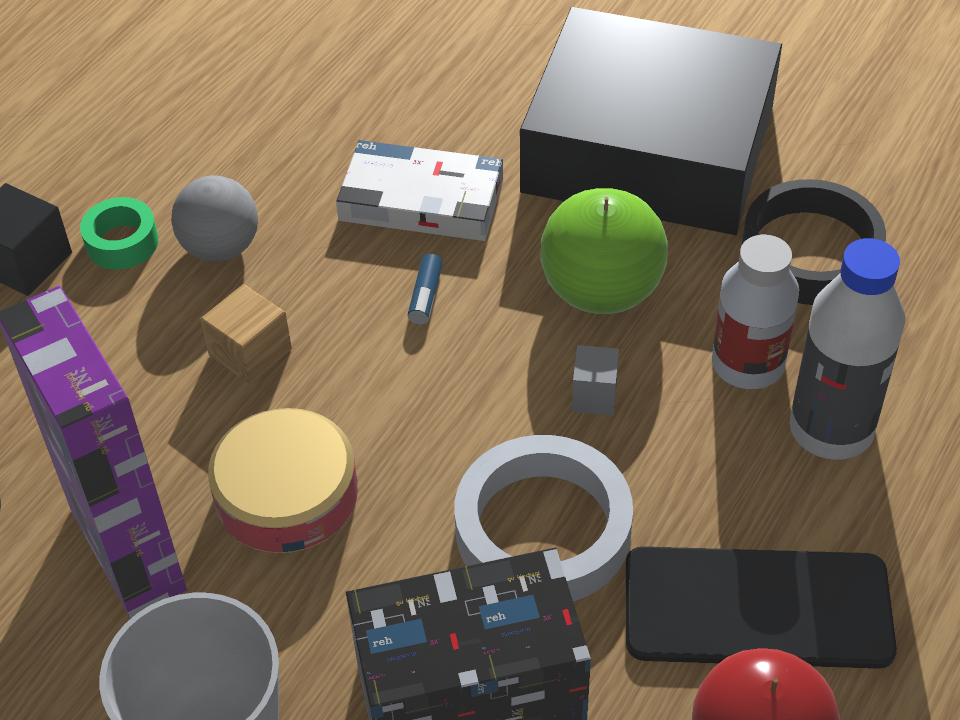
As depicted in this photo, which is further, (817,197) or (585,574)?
(817,197)

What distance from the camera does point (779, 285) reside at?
96.8cm

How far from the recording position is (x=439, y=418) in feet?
3.342

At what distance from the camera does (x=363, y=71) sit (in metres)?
1.225

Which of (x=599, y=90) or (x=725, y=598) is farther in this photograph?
(x=599, y=90)

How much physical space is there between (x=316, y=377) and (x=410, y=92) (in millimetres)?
271

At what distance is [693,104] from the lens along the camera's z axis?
1.105 m

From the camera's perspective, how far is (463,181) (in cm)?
112.0

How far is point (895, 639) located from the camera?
907 mm

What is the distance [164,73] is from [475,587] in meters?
0.554

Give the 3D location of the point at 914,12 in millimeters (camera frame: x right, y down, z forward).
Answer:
(330, -264, 1253)

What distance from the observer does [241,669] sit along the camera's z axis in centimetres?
84.7

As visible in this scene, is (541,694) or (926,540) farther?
(926,540)

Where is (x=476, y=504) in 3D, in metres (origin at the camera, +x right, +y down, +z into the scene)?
(-0.002, 0.083, 0.949)

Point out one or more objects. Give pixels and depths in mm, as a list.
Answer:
- battery (425,289): 1067 mm
- phone (758,605): 920 mm

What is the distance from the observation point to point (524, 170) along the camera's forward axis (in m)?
1.122

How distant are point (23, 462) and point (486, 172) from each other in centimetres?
36.1

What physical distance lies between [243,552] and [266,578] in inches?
0.91
